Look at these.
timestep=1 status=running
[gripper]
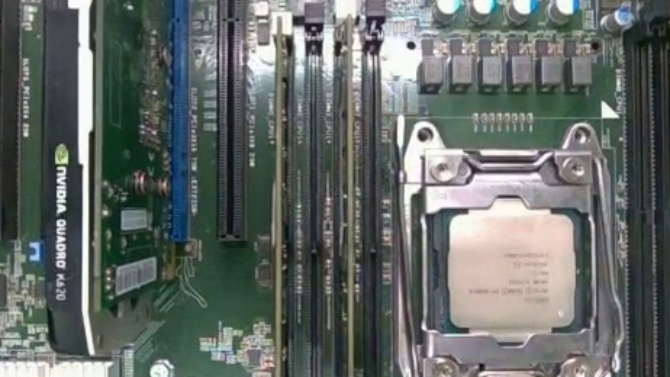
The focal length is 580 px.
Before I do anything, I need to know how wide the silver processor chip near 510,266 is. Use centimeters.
4.4 cm
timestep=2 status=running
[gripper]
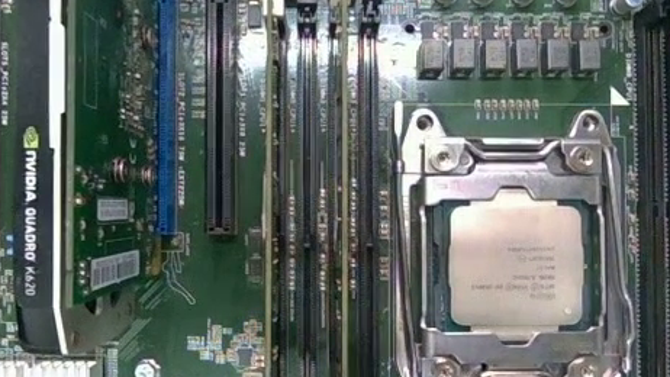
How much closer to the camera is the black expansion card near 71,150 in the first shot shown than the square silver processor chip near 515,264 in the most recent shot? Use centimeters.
5.1 cm
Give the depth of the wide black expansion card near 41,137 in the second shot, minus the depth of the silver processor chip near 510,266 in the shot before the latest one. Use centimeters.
-7.2 cm
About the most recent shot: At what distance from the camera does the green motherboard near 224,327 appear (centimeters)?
19.2 cm
